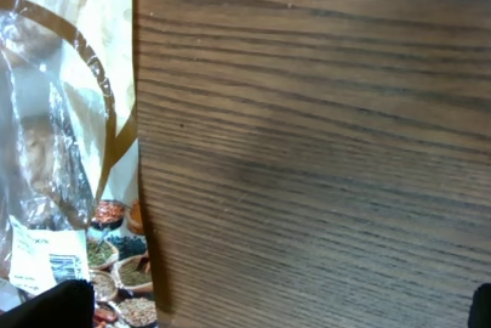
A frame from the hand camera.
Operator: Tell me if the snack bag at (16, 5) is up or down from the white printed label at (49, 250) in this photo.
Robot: up
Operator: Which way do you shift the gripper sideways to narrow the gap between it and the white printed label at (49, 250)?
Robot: left
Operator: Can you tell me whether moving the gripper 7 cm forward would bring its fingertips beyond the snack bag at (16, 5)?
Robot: no
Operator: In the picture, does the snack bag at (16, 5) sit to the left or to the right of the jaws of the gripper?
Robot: left
